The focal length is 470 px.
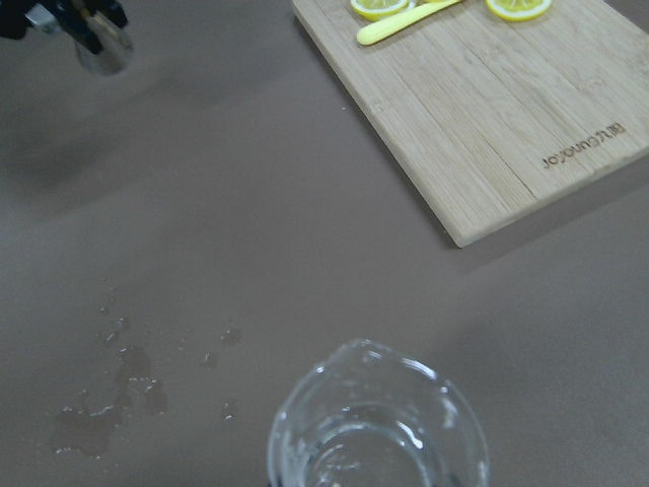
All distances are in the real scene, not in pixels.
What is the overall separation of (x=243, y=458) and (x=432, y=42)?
0.383m

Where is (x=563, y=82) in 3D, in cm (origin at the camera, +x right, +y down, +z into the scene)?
(19.7, -13.2, 38.8)

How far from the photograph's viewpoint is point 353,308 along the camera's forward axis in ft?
1.132

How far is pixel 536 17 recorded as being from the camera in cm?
42.6

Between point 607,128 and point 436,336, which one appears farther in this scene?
point 607,128

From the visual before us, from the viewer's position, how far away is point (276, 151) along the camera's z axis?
427 millimetres

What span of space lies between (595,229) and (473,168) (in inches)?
3.87

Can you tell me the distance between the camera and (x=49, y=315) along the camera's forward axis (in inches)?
15.15

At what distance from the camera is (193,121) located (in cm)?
46.2

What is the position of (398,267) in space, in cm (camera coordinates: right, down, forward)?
(5.5, 1.9, 35.5)

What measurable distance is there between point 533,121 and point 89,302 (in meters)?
0.389

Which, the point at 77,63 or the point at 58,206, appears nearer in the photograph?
the point at 58,206

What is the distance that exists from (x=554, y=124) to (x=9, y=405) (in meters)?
0.473

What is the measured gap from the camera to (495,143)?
37.1cm

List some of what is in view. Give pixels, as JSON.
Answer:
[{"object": "glass", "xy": [378, 436]}]

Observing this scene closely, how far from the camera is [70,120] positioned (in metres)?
0.492

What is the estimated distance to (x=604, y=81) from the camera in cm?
38.2

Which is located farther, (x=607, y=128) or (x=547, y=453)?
(x=607, y=128)
